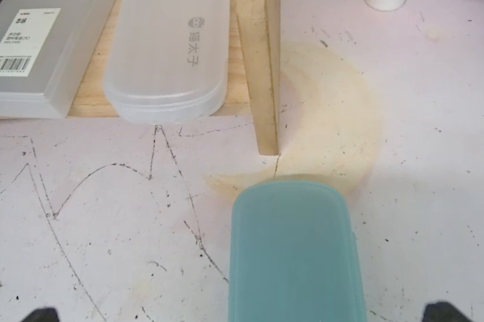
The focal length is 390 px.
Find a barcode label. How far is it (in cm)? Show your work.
Position in the image: (30, 29)
Endpoints: (4, 75), (42, 9)
Size in the image = sqrt((42 - 4)**2 + (75 - 9)**2) = 76 px
Actual size ~ 5.2 cm
Distance = focal length * actual size / size in the image = 390 * 5.2 / 76 = 26.7 cm
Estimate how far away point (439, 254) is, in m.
0.233
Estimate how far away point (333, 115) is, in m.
0.297
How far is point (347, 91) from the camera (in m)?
0.307
